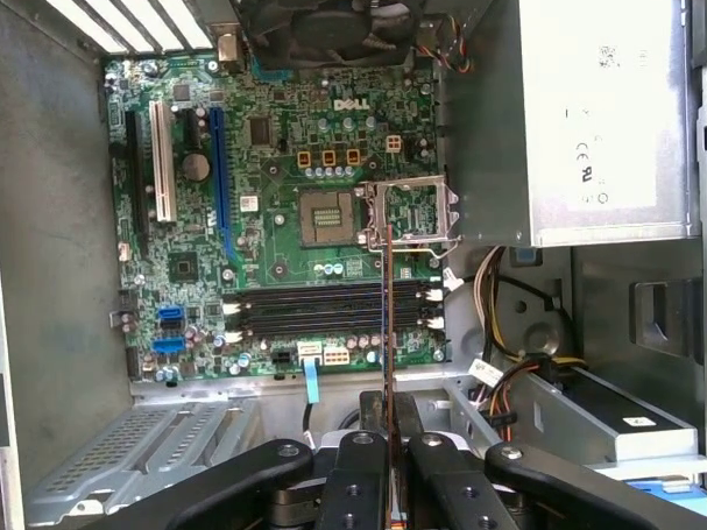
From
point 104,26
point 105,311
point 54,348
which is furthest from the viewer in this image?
point 105,311

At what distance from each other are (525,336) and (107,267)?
32.6 cm

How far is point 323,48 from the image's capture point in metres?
0.27

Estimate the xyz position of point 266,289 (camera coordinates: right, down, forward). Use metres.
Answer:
(-0.065, 0.018, 0.345)

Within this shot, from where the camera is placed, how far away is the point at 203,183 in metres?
0.34

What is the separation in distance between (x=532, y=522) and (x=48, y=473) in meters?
0.27

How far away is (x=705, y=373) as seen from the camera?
0.701 feet

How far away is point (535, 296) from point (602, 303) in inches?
2.20

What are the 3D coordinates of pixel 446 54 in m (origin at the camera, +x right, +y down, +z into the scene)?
(0.061, -0.139, 0.301)

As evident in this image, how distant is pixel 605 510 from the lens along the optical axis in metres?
0.09

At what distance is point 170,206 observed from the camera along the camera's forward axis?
33.3cm

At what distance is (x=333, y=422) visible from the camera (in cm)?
37.1

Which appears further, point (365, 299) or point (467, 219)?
point (365, 299)

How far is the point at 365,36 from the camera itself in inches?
10.04

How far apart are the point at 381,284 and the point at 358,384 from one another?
0.287ft

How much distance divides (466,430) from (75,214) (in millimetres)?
301

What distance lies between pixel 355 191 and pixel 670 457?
0.25 meters

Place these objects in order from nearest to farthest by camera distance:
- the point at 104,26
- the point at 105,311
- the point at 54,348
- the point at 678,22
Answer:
1. the point at 678,22
2. the point at 54,348
3. the point at 104,26
4. the point at 105,311

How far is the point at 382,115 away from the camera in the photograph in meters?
0.35

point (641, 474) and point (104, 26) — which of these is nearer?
point (641, 474)

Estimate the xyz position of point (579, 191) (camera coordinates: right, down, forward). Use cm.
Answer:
(10.5, -3.4, 21.2)

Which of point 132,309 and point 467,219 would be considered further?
point 132,309

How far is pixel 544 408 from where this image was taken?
29.6 cm
